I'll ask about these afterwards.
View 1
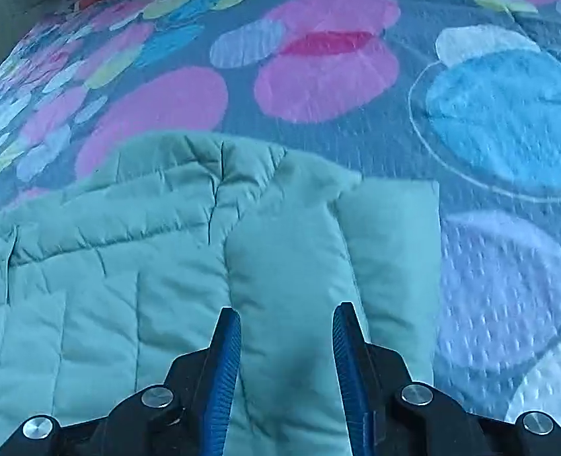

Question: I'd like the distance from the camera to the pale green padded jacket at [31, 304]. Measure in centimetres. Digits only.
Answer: 21.3

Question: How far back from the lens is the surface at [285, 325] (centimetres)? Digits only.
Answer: 15.0

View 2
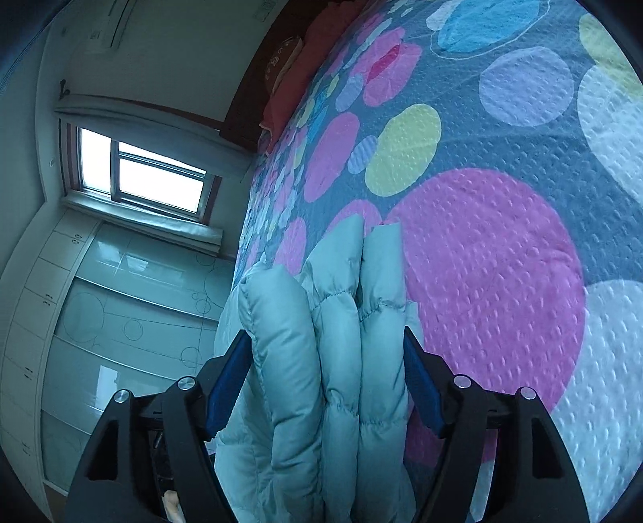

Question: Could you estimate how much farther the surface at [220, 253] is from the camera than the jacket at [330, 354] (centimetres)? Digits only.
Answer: 232.6

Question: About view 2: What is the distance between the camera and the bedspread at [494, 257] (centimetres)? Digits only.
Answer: 10.0

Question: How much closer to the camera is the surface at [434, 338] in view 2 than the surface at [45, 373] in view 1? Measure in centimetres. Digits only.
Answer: 5.6

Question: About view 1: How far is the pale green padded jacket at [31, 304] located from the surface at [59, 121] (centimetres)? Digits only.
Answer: 28.7

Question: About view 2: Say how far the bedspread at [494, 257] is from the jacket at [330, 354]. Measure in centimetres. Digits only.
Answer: 9.1

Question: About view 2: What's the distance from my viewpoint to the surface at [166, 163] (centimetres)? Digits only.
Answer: 171.2

